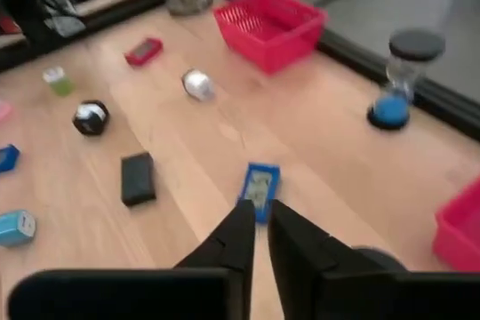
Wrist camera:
| sideways offset of the blue rectangular digital clock at (x=262, y=174) from fingertips (centimetres) | 2.2 to the right |
| the blue rectangular digital clock at (x=262, y=174) z-depth (centimetres) | 30.5 |
